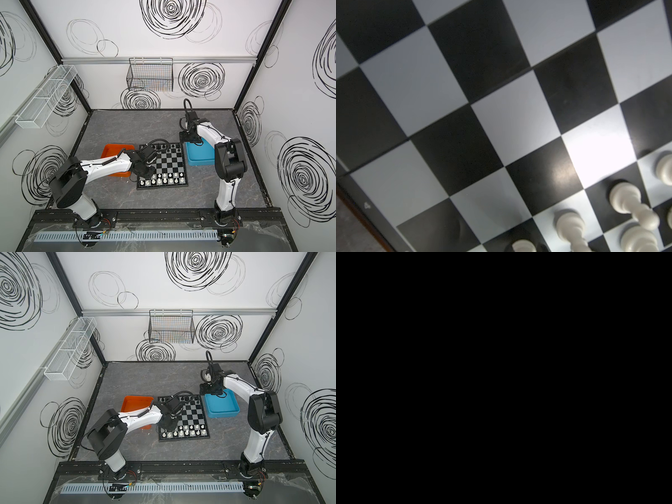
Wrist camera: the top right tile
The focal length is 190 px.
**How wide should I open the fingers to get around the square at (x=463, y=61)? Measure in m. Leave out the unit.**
0.031

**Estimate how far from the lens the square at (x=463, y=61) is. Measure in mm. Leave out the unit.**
80

